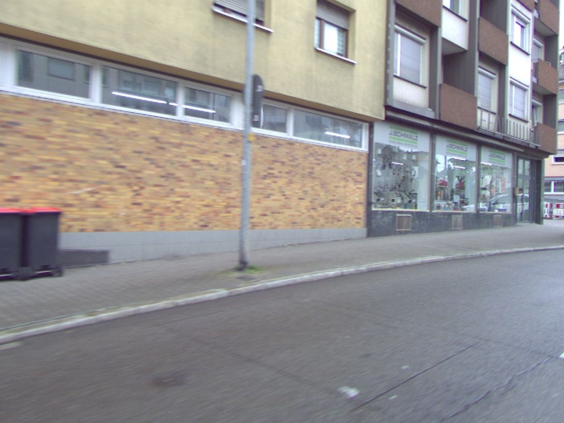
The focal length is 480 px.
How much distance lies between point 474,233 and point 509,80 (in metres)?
7.36

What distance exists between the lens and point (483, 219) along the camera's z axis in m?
20.5

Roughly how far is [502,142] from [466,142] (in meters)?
2.45

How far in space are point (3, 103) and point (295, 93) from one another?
21.2ft

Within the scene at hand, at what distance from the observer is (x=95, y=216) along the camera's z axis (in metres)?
8.23

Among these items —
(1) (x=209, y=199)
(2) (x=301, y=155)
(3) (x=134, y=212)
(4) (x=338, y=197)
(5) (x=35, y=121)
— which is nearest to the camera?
(5) (x=35, y=121)

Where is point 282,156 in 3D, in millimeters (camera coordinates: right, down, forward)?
(7, -1303, 11705)

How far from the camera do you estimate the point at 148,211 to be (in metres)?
9.06

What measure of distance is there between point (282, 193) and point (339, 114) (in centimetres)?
309

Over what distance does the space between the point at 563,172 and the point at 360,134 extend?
41035 mm

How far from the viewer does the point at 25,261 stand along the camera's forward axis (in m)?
7.01

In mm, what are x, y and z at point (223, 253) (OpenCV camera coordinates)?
(-1270, 863, 10169)

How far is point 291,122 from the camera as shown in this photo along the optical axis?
14521 millimetres

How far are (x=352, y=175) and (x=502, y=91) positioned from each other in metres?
10.4

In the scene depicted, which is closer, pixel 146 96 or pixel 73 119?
pixel 73 119

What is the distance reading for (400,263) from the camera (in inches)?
393

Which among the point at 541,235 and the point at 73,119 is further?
the point at 541,235

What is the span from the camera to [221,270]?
803cm

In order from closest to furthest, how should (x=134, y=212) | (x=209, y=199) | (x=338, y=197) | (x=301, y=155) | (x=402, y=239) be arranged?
(x=134, y=212), (x=209, y=199), (x=301, y=155), (x=338, y=197), (x=402, y=239)

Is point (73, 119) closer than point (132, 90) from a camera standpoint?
Yes

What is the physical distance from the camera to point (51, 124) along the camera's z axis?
758cm

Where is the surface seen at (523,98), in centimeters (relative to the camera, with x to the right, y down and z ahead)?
(1050, -480, 2225)

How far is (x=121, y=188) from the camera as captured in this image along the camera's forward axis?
8589 millimetres
